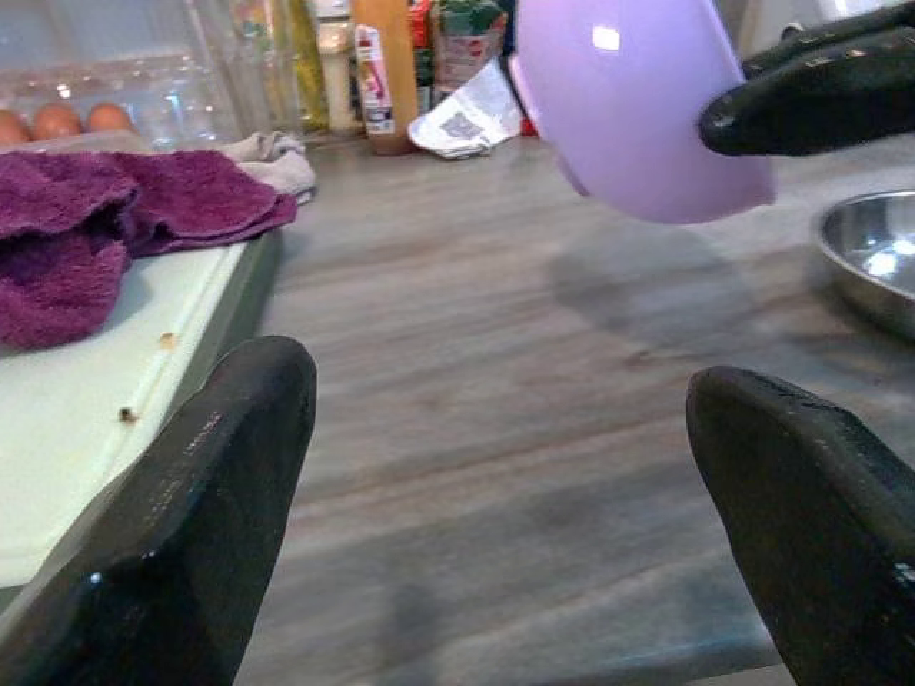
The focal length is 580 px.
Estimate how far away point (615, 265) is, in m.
0.322
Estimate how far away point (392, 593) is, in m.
0.160
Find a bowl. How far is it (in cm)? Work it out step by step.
Location: (618, 77)
Edges: (541, 133), (741, 73)
Apparent size = sqrt((741 - 541)^2 + (133 - 73)^2) = 209 px
True size: about 6.8 cm
Distance = focal length * true size / apparent size = 580 * 6.8 / 209 = 18.9 cm
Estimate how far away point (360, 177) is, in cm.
50.3
